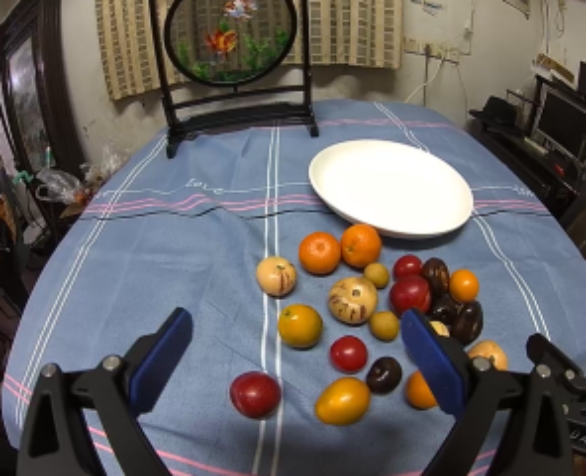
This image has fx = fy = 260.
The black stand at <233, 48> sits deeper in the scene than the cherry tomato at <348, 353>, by 26.4 cm.
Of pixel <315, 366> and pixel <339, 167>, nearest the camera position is pixel <315, 366>.
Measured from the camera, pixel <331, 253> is 26.3 cm away.
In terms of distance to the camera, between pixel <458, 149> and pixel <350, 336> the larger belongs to pixel <458, 149>.
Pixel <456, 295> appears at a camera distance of 22.2 cm.
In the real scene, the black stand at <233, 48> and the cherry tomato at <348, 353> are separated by 60.5 cm, point to point.
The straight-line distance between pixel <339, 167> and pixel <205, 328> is 32.0 cm.
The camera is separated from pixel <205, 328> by 22.9 cm.
